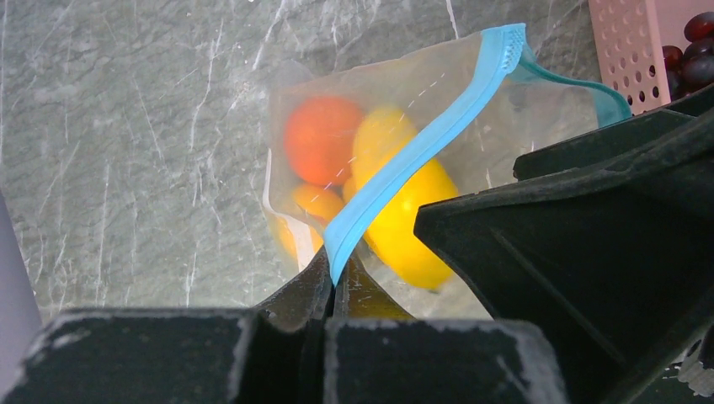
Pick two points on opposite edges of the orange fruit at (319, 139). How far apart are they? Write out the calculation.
Actual size ~ 8.5 cm
Opposite edges: (311, 182), (329, 96)
Size in pixels = sqrt((329 - 311)**2 + (182 - 96)**2) = 88 px
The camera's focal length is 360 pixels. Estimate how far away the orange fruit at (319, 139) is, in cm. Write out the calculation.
Distance = focal length * actual size / size in pixels = 360 * 8.5 / 88 = 34.8 cm
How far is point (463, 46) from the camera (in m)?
0.324
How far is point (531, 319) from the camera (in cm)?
10.4
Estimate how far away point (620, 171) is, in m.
0.075
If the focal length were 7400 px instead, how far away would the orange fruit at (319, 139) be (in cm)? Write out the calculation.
Distance = focal length * actual size / size in pixels = 7400 * 8.5 / 88 = 714.8 cm
